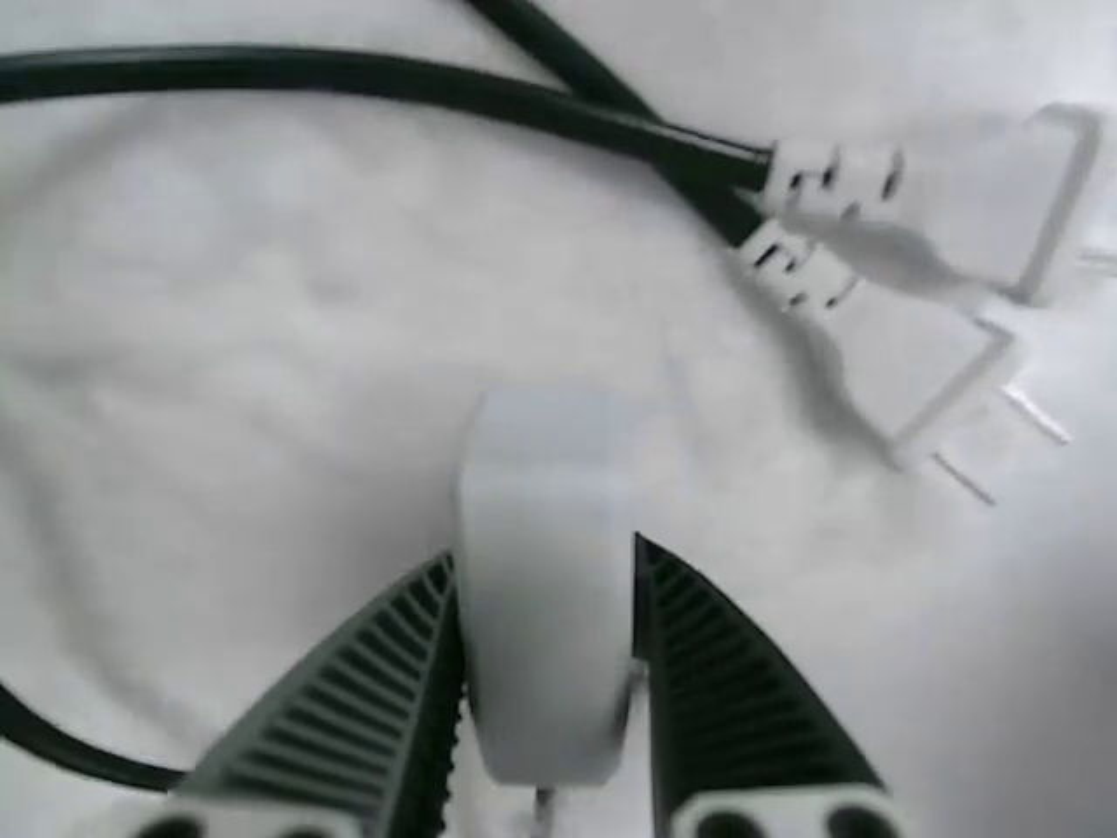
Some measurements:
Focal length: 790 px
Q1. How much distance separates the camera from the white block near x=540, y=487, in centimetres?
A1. 10 cm

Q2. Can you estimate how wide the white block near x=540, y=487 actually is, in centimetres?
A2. 2 cm

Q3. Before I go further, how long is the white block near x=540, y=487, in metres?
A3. 0.06 m

